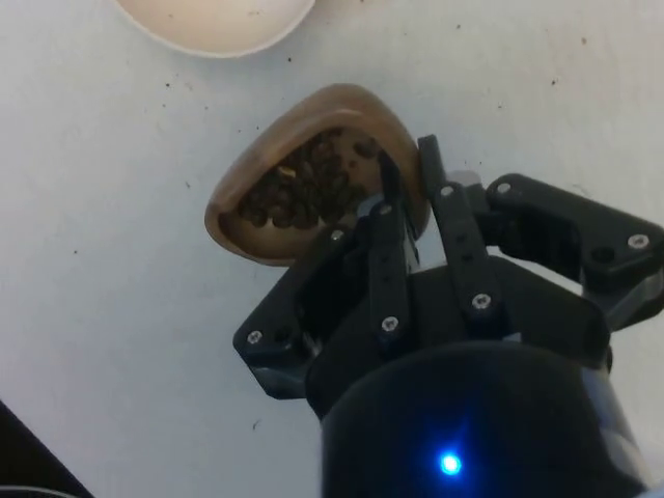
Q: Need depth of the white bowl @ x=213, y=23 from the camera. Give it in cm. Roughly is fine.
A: 34 centimeters
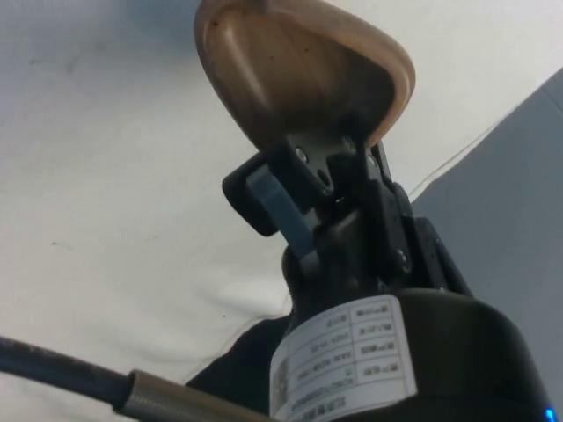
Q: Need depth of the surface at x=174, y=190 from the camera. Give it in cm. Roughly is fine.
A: 38 centimeters
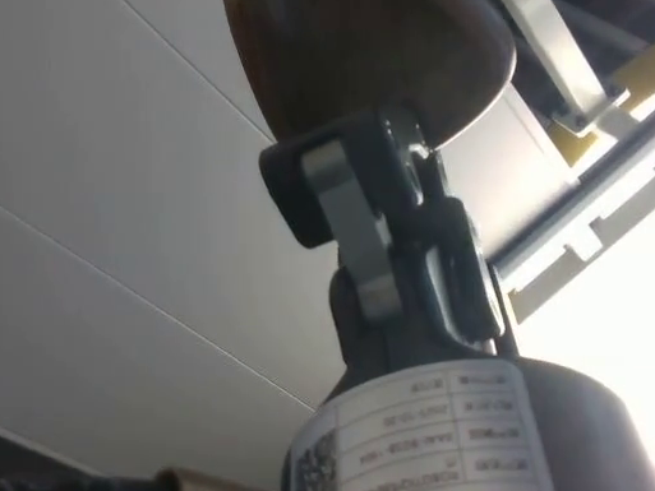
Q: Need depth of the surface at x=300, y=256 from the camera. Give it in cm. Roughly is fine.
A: 147 centimeters
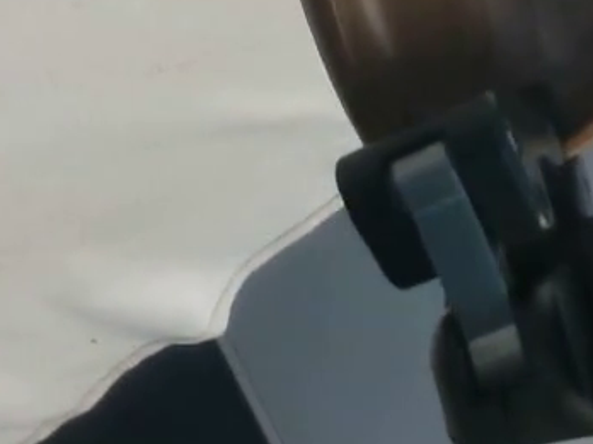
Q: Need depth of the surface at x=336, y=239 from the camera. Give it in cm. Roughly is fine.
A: 135 centimeters
